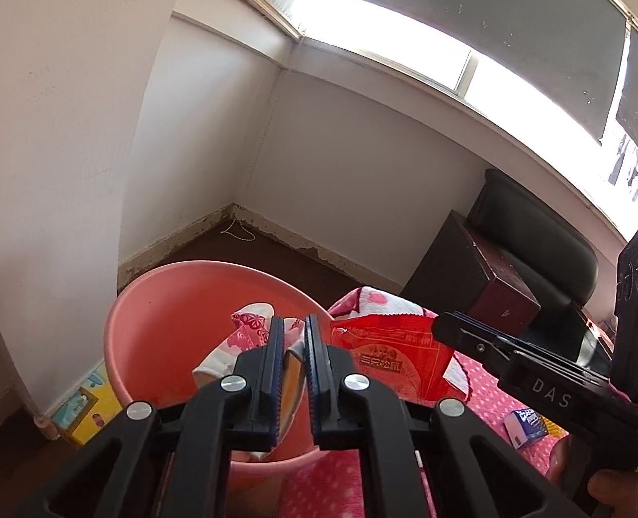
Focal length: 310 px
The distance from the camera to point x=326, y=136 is one thousand two hundred ninety-eight millimetres.
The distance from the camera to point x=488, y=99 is one thousand one hundred nine millimetres.
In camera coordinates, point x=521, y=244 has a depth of one thousand ninety-six millimetres.
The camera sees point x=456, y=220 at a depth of one thousand one hundred sixty-five millimetres.
